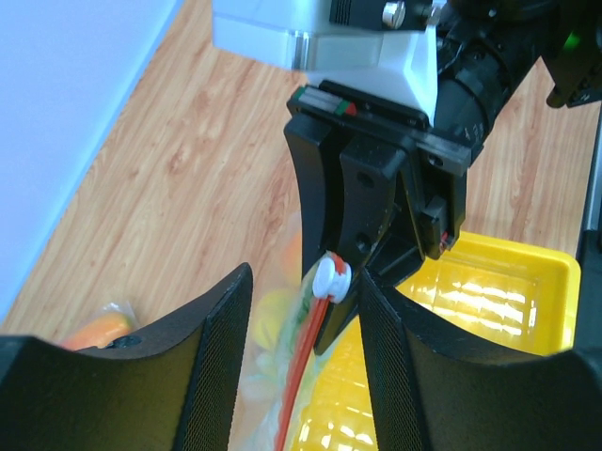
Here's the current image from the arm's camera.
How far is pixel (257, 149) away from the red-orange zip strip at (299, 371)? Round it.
44 centimeters
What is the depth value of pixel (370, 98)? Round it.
13 centimeters
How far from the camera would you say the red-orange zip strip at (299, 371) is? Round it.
14 centimeters
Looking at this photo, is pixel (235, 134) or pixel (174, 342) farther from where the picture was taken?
Pixel (235, 134)
